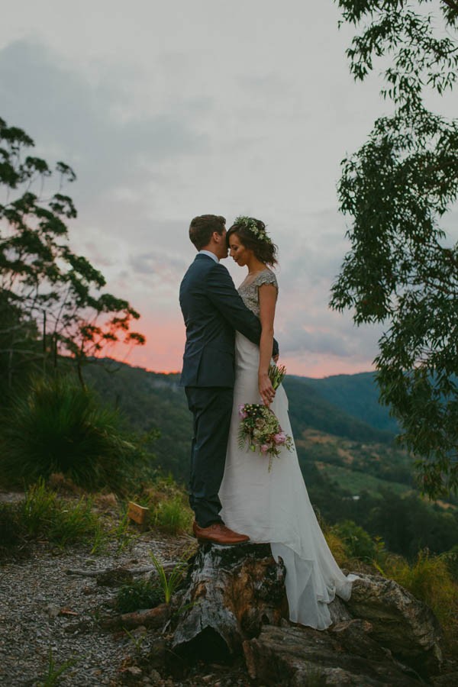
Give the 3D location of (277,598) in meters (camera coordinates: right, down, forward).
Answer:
(0.30, 1.59, 3.47)

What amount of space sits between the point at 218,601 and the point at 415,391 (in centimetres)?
741

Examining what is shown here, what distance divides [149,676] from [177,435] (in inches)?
1106

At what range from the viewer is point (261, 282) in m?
3.91

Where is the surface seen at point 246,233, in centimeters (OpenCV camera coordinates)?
(12, -79, 402)

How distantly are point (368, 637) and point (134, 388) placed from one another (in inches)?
1494

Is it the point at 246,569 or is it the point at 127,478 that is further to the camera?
the point at 127,478

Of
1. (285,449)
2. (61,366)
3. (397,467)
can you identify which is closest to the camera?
(285,449)

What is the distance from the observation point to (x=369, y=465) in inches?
2781

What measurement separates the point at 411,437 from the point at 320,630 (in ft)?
22.8

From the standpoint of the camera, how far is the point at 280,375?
13.0ft

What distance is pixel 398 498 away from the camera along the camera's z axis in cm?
3834

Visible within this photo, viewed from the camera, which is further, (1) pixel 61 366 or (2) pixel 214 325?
(1) pixel 61 366

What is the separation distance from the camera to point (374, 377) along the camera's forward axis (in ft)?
35.7

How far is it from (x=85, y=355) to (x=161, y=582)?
31.1 feet

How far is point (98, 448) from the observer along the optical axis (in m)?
8.03

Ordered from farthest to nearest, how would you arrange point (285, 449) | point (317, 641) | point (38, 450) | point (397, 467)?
point (397, 467), point (38, 450), point (285, 449), point (317, 641)

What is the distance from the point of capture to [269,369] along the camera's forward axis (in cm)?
395

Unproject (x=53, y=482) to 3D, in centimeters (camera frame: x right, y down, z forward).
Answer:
(-228, 179, 722)

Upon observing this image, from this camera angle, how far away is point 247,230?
402 centimetres

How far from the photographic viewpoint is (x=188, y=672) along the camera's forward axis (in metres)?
3.14

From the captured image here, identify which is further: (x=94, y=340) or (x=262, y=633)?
(x=94, y=340)

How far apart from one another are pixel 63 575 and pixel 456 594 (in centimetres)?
353
